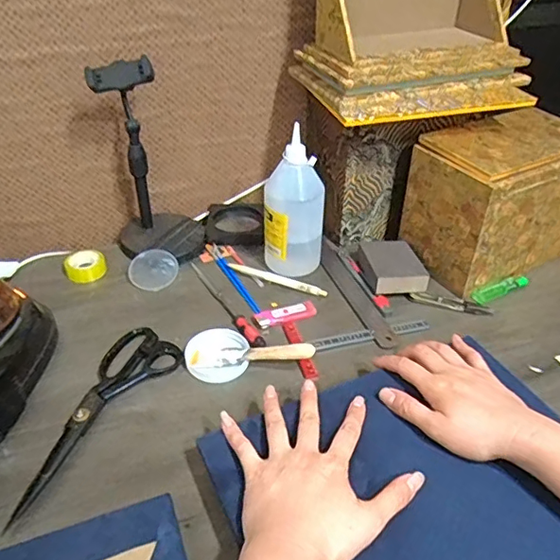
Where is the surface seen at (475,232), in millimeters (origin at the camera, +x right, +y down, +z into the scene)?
(234, -57, 639)

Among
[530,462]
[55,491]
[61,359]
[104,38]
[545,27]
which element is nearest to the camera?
[530,462]

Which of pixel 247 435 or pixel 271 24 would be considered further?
pixel 271 24

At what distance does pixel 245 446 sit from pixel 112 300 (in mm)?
311

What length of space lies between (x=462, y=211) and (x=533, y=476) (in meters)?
0.323

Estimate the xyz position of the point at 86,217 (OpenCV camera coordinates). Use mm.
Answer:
(-286, -93, 789)

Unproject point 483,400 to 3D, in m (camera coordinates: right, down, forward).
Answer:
(0.178, 0.105, 0.465)

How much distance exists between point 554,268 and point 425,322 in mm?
251

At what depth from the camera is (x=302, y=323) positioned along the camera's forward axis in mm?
648

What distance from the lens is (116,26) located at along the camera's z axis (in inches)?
25.88

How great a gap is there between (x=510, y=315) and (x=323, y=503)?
1.301 feet

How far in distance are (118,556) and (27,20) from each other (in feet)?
1.938

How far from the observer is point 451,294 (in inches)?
27.77

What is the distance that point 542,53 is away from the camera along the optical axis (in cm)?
110.9

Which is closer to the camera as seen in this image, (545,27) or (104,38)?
(104,38)

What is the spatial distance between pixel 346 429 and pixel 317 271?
0.288 meters

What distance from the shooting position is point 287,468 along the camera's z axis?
0.423 metres

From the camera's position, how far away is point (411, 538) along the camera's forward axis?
0.406 meters

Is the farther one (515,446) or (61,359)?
(61,359)

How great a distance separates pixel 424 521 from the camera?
41.6 cm

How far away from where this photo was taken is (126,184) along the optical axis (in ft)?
2.555

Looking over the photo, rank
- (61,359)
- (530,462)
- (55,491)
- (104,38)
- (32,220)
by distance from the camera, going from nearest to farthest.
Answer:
(530,462) < (55,491) < (61,359) < (104,38) < (32,220)

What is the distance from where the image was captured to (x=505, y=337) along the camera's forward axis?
63.6 centimetres
